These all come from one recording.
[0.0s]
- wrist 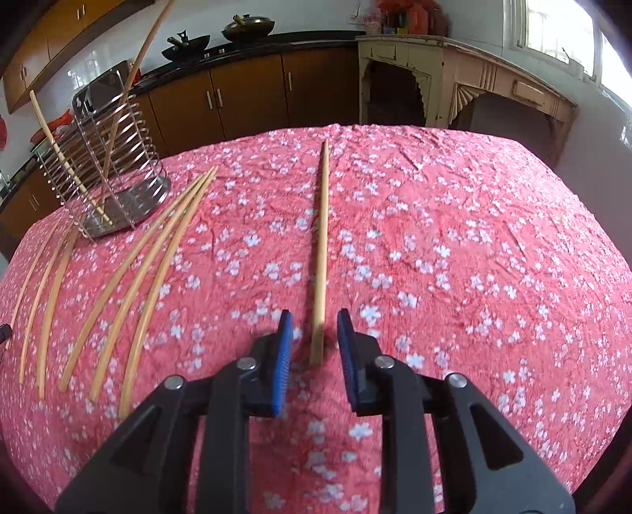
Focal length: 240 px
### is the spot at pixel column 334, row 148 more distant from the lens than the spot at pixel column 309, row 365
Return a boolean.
True

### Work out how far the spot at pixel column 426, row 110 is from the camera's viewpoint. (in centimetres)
Its depth is about 55.1 cm.

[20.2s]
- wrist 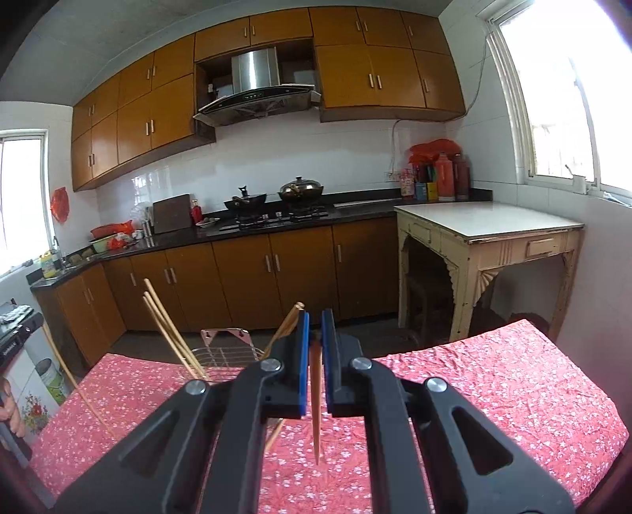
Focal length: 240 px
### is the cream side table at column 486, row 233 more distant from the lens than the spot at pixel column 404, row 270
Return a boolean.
False

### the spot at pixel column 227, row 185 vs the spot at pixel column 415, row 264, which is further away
The spot at pixel column 227, row 185 lies farther out.

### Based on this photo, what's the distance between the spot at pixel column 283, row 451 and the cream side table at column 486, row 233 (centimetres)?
The distance is about 75.5 cm.

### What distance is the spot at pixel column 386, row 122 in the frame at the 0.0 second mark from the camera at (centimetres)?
It's about 87.5 cm away.

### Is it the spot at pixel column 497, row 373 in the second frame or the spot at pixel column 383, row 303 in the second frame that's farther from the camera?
The spot at pixel column 383, row 303 in the second frame is more distant.

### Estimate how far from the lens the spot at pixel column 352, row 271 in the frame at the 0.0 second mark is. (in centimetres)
The depth is 15.6 cm.

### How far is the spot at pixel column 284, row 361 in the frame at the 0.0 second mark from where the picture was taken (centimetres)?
8.4 cm.

